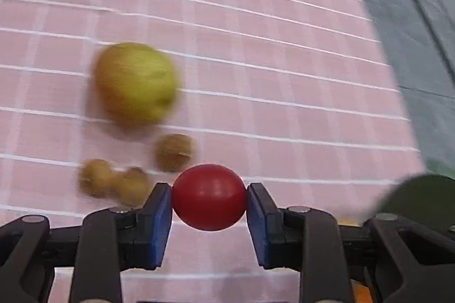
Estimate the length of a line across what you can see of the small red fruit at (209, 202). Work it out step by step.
Real span ≈ 2.6 cm
Endpoints: (209, 164), (209, 231)
Span in pixels = 231 − 164 = 67 px
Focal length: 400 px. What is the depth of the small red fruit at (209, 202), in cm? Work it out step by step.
Distance from the camera = focal length × real span ÷ span in pixels = 400 × 2.6 ÷ 67 = 15.5 cm
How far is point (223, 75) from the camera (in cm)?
36.5
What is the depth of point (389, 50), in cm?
123.8
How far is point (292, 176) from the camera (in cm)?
32.8
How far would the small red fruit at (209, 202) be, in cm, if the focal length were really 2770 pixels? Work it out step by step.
Distance from the camera = focal length × real span ÷ span in pixels = 2770 × 2.6 ÷ 67 = 107.5 cm
